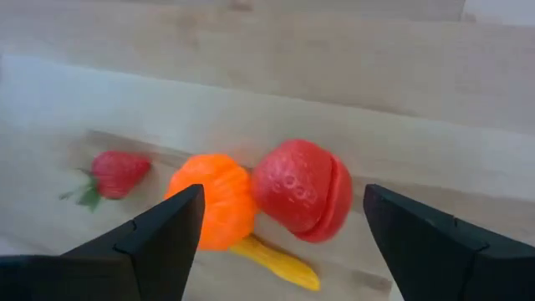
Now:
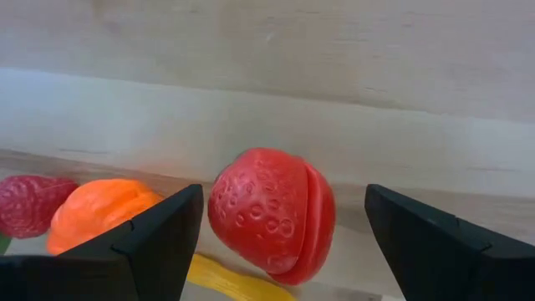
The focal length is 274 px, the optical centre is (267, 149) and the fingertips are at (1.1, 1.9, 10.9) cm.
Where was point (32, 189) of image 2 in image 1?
[120, 162]
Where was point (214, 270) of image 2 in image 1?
[256, 247]
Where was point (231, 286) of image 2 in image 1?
[268, 260]
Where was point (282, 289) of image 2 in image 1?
[309, 267]
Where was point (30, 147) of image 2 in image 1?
[120, 131]
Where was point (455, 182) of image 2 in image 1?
[461, 182]
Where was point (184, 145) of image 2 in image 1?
[238, 135]
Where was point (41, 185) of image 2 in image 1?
[126, 159]
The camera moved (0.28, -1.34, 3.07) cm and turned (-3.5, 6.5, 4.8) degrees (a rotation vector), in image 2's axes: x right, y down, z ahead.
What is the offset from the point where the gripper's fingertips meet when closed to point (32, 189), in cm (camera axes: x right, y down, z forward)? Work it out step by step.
Match in image 1: (120, 162)
Lens distortion: small
With the camera's turn undone = (120, 162) rotated by (3.5, -6.5, -4.8) degrees = (79, 160)
Parallax in x = 79 − 32 = 47 px
Pixels from centre = 79 − 267 = -188 px
Depth = (focal length × move right − pixels from centre × move ahead) / parallax = (274 × 0.28 − (-188) × 3.07) / 47 = (76.72 − (-577.16)) / 47 = 653.88 / 47 = 13.9 cm
Right of the camera ≈ -12.1 cm
Down from the camera ≈ 2.0 cm
Offset = (right, down, depth) − fingertips = (-12.1, 2.0, 13.9) − (1.1, 1.9, 10.9) = (-13.2, 0.1, 3.0) cm
If I closed now, would that point be between the fingertips? no
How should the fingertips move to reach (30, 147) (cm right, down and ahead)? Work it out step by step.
Match in image 1: (120, 131)
Lens distortion: small
With the camera's turn undone = (120, 131) rotated by (3.5, -6.5, -4.8) degrees = (75, 127)
Parallax in x = 75 − 30 = 45 px
Pixels from centre = 75 − 267 = -192 px
Depth = (focal length × move right − pixels from centre × move ahead) / parallax = (274 × 0.28 − (-192) × 3.07) / 45 = (76.72 − (-589.44)) / 45 = 666.16 / 45 = 14.8 cm
Right of the camera ≈ -13.0 cm
Down from the camera ≈ -0.1 cm
Offset = (right, down, depth) − fingertips = (-13.0, -0.1, 14.8) − (1.1, 1.9, 10.9) = (-14.1, -2.0, 3.9) cm
If I closed now, would that point be between the fingertips? no
